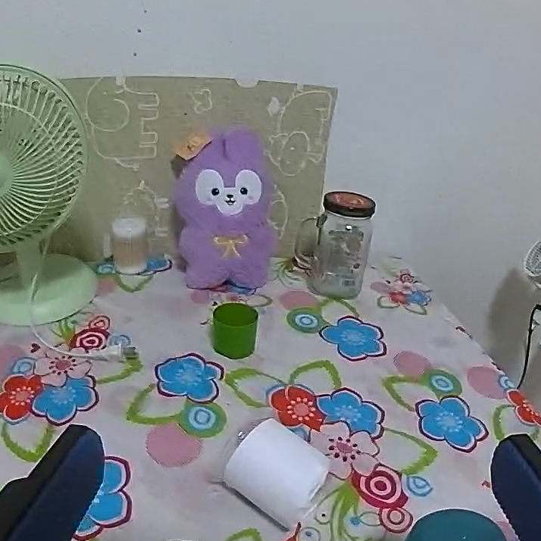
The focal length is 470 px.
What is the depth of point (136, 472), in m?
0.38
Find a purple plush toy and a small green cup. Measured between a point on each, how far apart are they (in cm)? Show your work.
Purple plush toy: at (224, 186), depth: about 62.0 cm
Small green cup: at (233, 323), depth: about 55.3 cm
Gap across the image: about 18.4 cm
Depth gap = 62.0 - 55.3 = 6.7 cm
Distance = sqrt(gap across the image^2 + depth gap^2) = sqrt(18.4^2 + 6.7^2) = 19.6 cm
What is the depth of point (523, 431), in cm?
46.7
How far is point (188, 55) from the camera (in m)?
0.58
